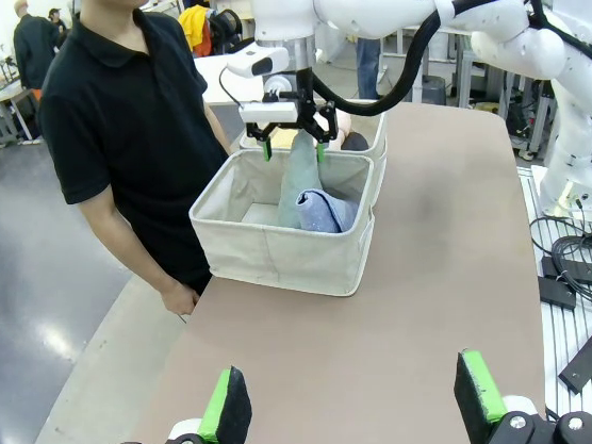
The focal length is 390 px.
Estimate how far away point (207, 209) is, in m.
0.661
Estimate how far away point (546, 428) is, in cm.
8.2
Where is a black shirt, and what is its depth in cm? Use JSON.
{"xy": [126, 127], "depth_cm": 63.2}
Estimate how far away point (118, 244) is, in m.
0.748
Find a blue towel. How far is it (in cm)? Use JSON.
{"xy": [325, 213], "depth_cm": 56.3}
